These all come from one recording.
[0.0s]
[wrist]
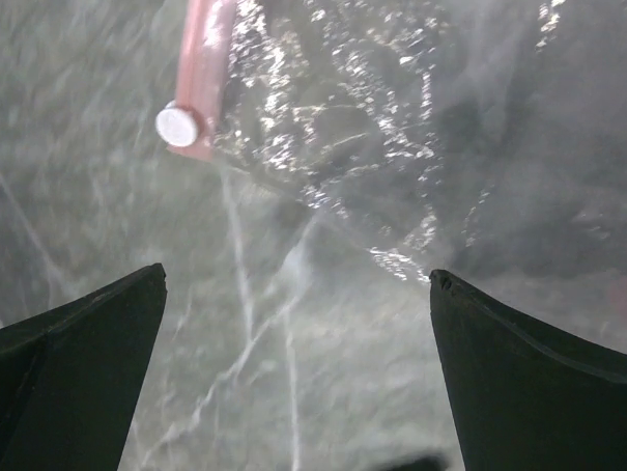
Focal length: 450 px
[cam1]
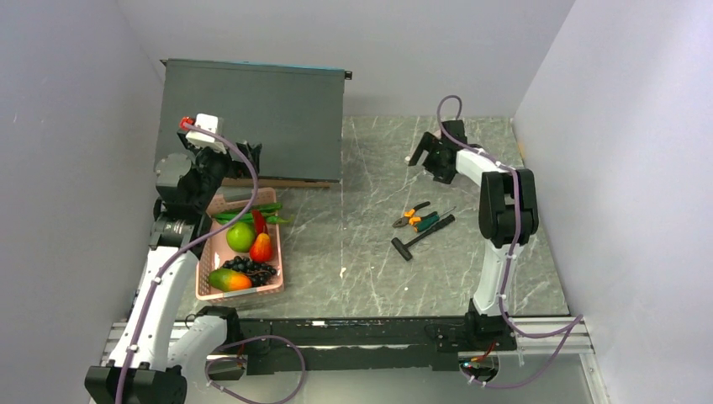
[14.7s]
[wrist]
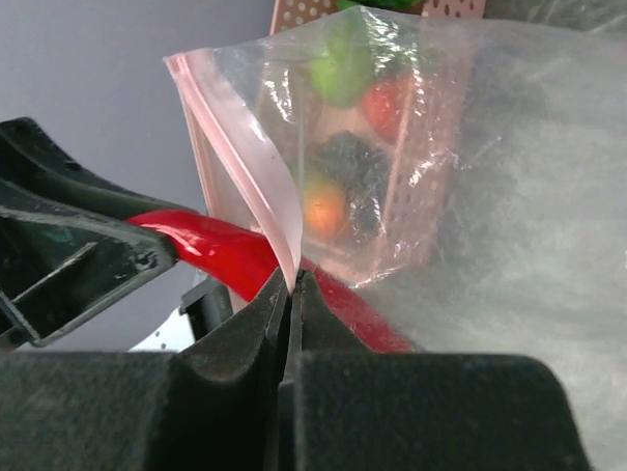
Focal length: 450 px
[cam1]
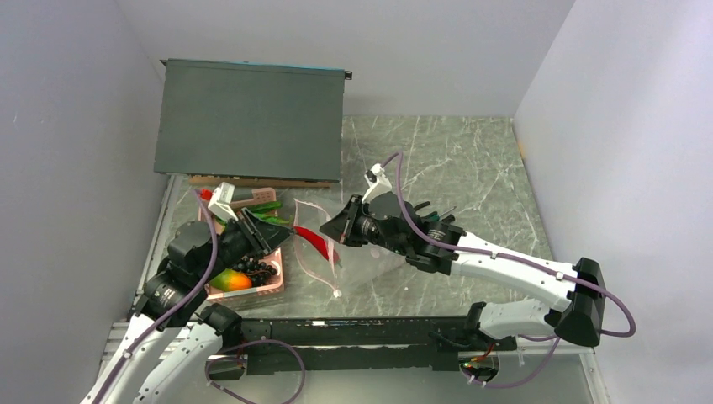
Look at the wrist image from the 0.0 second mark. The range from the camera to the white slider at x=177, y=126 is 7.0in.
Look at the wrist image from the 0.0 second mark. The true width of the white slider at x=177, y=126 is 0.7in.
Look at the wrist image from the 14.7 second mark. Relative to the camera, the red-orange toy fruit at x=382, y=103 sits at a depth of 14.8in.
